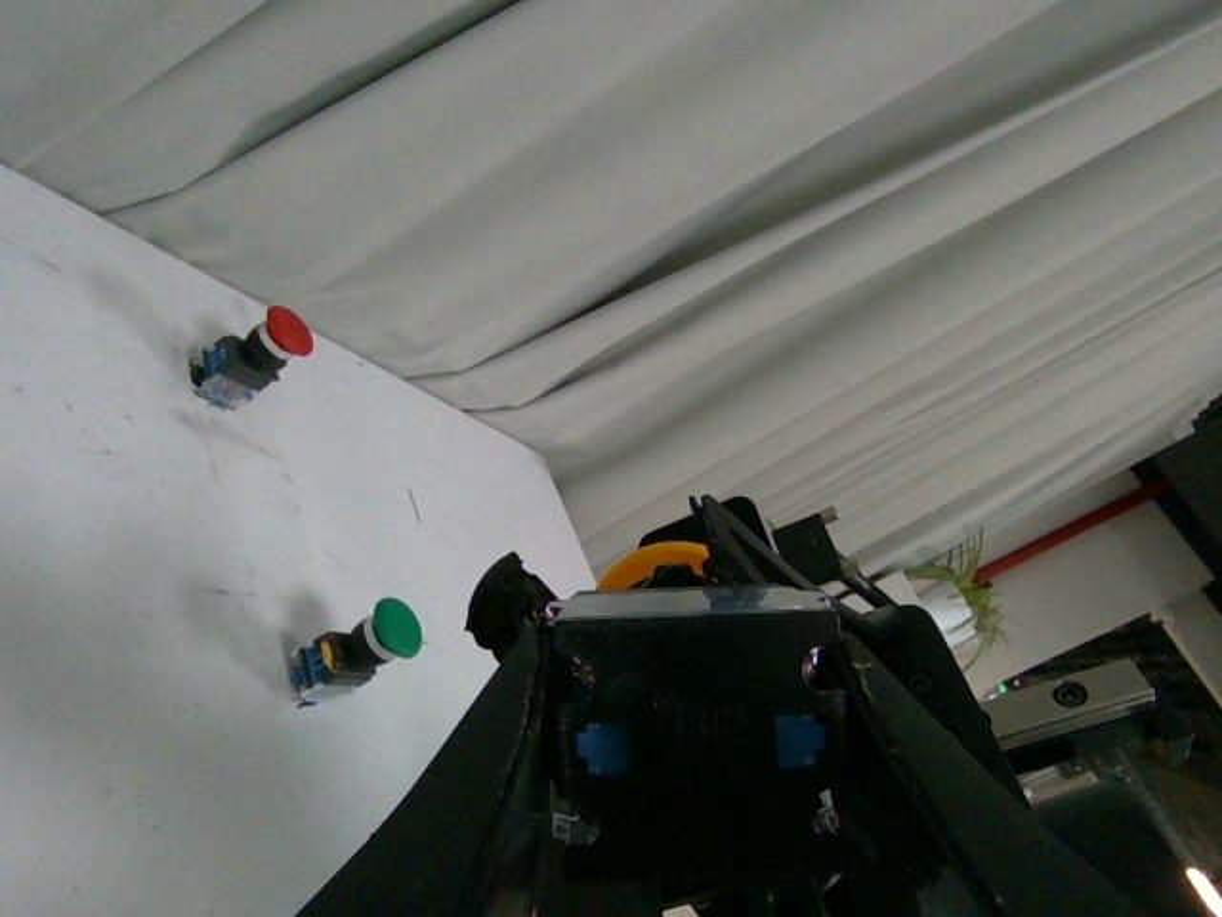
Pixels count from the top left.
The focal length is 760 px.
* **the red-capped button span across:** 0.04 m.
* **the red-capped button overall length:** 0.08 m.
